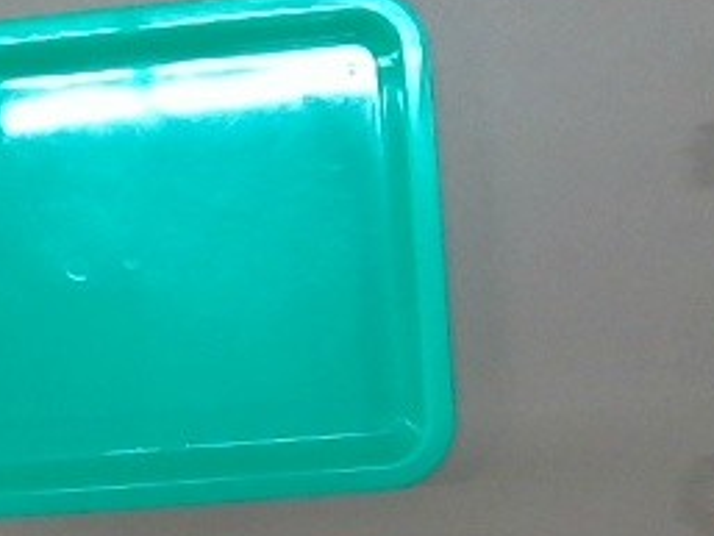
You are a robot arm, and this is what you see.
- What depth would a depth sensor at the camera report for the spot at (134, 429)? Give it in cm.
= 59.0
- Camera distance of the spot at (559, 498)? Give it in cm.
= 61.5
- the depth at the spot at (4, 459)? Give it in cm.
= 58.4
